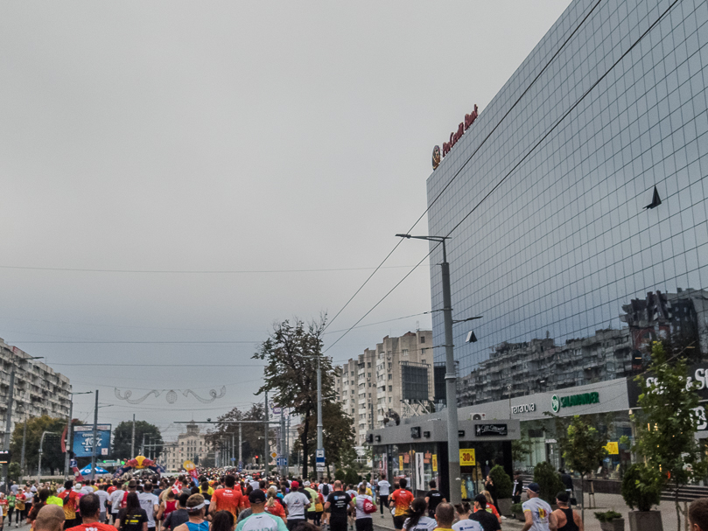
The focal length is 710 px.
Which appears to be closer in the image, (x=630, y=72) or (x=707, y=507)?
(x=707, y=507)

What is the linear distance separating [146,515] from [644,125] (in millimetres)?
45621

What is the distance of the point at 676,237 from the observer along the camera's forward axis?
149ft

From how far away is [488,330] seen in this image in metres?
71.6

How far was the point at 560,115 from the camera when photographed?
203 ft

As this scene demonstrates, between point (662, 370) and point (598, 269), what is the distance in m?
39.6

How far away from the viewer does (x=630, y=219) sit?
50305 millimetres

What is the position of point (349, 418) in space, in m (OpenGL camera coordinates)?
(-0.33, -11.96, -54.76)

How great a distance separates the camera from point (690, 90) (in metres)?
44.9

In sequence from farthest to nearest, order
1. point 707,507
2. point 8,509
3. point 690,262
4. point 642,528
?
1. point 690,262
2. point 8,509
3. point 642,528
4. point 707,507

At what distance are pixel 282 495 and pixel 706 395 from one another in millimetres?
24770

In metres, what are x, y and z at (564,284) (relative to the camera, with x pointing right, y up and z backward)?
(17.36, -1.63, -58.58)

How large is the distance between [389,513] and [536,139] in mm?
41843

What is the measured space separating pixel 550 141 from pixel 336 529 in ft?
174

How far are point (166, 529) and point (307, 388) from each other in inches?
1540

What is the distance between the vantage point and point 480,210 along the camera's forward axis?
253 feet

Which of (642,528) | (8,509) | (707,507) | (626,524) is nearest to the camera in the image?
(707,507)

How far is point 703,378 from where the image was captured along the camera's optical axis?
118 feet

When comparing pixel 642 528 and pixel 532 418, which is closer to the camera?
pixel 642 528

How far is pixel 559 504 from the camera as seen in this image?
35.1 ft

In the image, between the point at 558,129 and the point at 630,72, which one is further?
the point at 558,129

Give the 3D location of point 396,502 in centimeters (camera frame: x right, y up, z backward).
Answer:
(98, -538, -1585)

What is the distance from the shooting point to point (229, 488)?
14.9 meters
